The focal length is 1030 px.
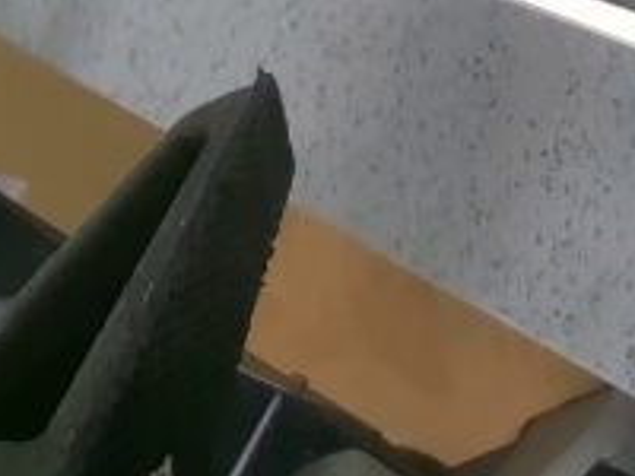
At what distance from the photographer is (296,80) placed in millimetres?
519

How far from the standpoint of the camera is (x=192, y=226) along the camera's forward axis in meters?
0.099

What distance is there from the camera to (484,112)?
446 millimetres

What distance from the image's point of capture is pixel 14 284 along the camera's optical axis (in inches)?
25.45

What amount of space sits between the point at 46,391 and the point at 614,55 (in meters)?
0.361

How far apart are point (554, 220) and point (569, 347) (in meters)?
0.053

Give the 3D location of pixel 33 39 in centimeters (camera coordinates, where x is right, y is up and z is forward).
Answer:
(-15.9, 11.7, 65.3)

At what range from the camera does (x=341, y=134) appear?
1.622 feet

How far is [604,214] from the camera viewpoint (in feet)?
1.315

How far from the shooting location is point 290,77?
0.522 m

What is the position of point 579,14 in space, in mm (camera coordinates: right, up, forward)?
(101, 87, 388)

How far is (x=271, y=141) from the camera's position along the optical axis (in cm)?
11.9

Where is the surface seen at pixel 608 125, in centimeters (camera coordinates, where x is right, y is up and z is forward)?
(11.7, 4.6, 40.7)

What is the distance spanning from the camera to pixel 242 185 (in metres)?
0.111
